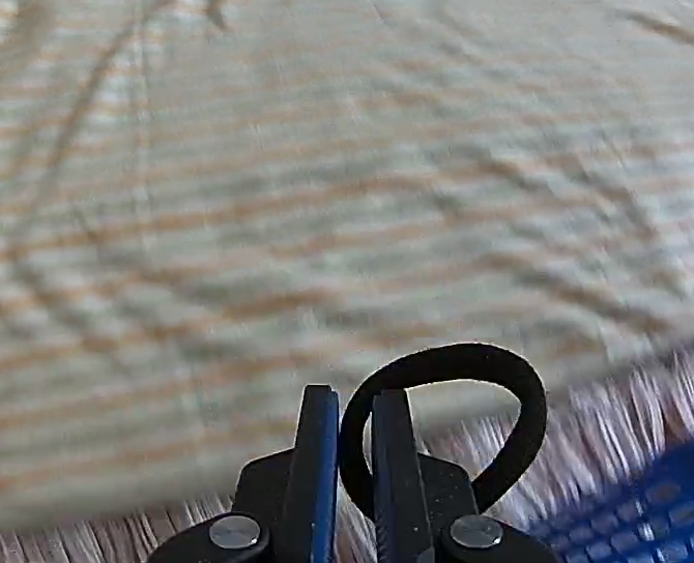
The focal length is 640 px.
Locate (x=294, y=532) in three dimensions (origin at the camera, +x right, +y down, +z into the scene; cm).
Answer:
(-0.7, 3.4, 8.1)

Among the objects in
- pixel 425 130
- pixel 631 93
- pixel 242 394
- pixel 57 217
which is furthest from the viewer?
pixel 631 93

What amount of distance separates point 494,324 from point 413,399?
3.6 centimetres

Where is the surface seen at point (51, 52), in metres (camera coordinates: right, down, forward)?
(-0.121, -0.092, 0.229)

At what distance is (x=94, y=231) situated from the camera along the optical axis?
19.4 cm

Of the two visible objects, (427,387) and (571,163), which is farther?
(571,163)

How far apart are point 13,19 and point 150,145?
0.356 ft

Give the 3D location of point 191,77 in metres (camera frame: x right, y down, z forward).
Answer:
(-0.059, -0.077, 0.229)

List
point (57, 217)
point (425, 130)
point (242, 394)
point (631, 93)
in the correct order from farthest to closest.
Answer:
point (631, 93), point (425, 130), point (57, 217), point (242, 394)

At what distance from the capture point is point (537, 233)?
0.209 m

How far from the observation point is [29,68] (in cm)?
22.5

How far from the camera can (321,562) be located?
7.7 centimetres

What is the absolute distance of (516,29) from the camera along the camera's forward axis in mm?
260

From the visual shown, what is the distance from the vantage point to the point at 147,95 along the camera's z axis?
22.3cm

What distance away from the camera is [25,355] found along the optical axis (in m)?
0.173

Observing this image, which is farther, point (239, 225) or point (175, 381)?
point (239, 225)

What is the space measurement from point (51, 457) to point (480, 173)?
0.546ft

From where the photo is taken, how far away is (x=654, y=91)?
251mm

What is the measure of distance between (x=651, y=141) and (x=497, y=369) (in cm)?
16.5

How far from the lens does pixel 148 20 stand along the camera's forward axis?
24.3 cm

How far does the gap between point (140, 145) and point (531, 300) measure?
14.2cm

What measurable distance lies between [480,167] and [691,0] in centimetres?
20.8
